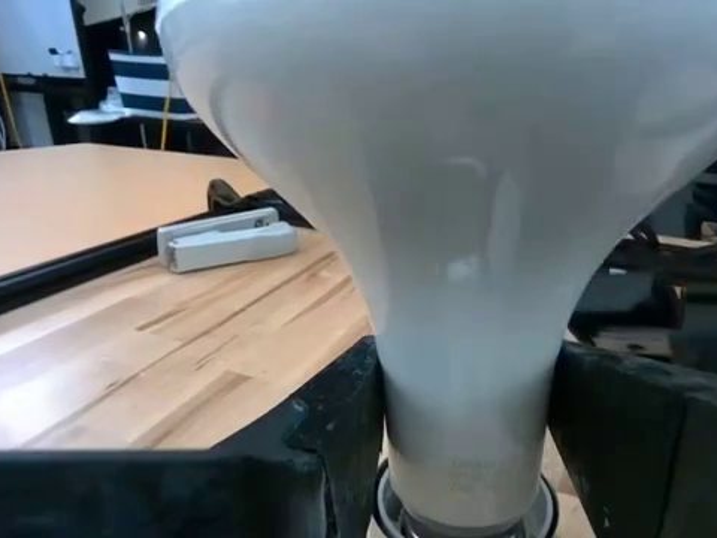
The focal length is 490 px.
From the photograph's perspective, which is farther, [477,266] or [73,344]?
[73,344]

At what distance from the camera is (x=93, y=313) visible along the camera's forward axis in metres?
0.363

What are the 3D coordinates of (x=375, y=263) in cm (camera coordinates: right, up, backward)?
(0.3, 0.1, -7.4)

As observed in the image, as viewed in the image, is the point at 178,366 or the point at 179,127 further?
the point at 179,127

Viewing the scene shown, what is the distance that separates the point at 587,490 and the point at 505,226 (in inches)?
2.00

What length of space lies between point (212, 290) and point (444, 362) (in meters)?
0.350

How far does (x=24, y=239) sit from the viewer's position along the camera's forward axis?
0.513 metres

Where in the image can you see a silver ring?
(392, 510)

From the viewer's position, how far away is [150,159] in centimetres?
102.1

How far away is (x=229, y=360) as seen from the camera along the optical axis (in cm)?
30.3

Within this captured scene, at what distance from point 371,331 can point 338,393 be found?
0.891ft

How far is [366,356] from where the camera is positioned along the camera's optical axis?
9.0 cm

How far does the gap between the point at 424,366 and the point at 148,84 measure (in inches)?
102.45

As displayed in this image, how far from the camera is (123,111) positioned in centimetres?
251.1

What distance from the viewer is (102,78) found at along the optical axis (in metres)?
3.325

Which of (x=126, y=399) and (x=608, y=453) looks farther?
(x=126, y=399)

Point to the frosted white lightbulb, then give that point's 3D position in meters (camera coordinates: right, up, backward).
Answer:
(490, 180), at (0.016, 0.011, -0.058)

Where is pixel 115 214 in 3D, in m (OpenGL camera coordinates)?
(-0.293, 0.066, -0.616)

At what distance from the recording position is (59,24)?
3.380m
